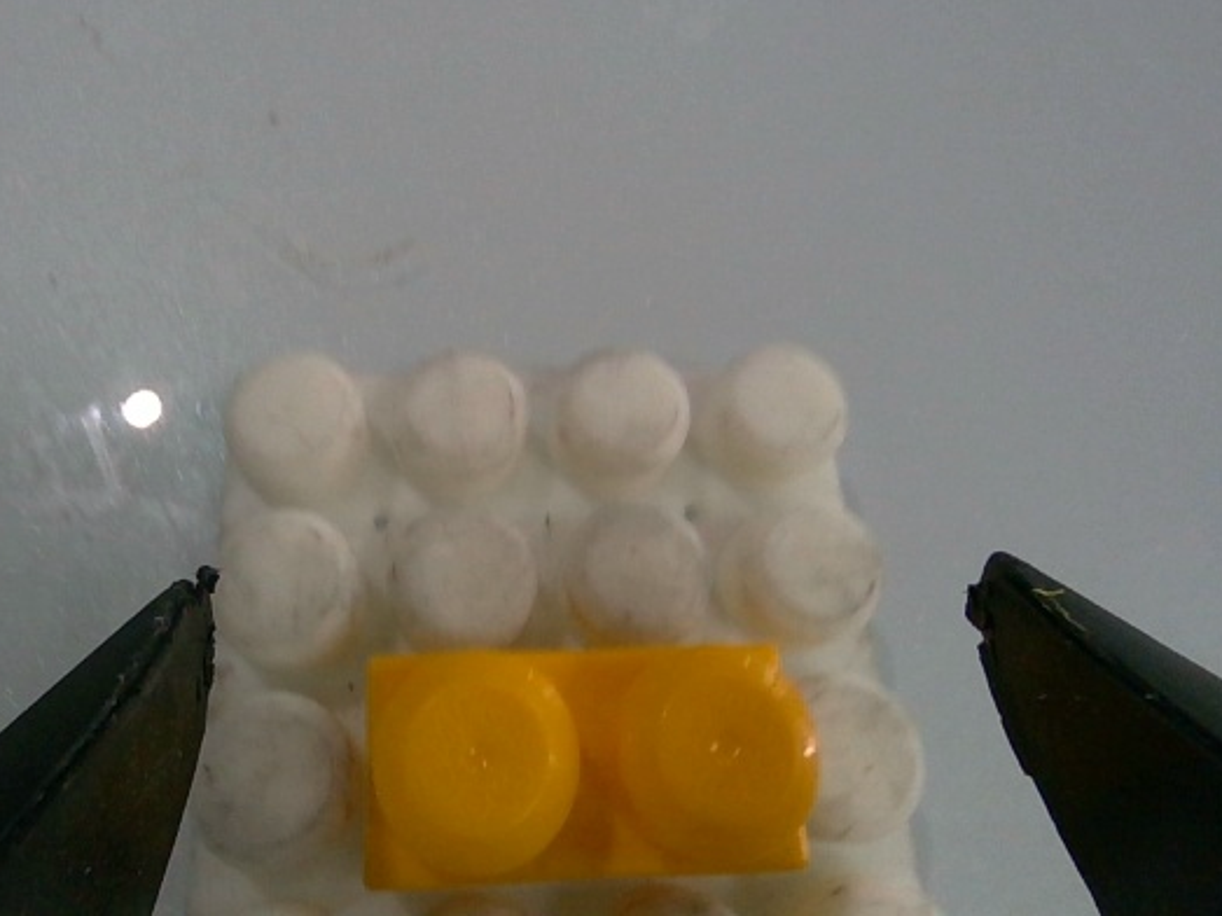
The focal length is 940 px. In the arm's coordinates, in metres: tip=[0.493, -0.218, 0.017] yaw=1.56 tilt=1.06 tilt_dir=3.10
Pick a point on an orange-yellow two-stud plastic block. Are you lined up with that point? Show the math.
Orange-yellow two-stud plastic block: pixel (639, 762)
Where the gripper would land if it went straight down: (531, 640)
Gap right in the image ≈ 0.014 m
Gap up in the image ≈ -0.016 m
Image right, in the arm's axes = (cos(yaw), sin(yaw)) = (cos(1.56), sin(1.56)) = (0.011, 1.000)
Image up, in the arm's axes = (-sin(yaw), cos(yaw)) = (-1.000, 0.011)
Move = gap right · image right + gap up · image up = 0.014 · (0.011, 1.000) + (-0.016) · (-1.000, 0.011) = (0.016, 0.014) m
New position = tip + move = (0.493, -0.218) + (0.016, 0.014) = (0.509, -0.204) m
Length of the move = √(0.016² + 0.014²) = 0.021 m
Lined up (within 0.02 m)? 0.021 ≥ 0.02, so no
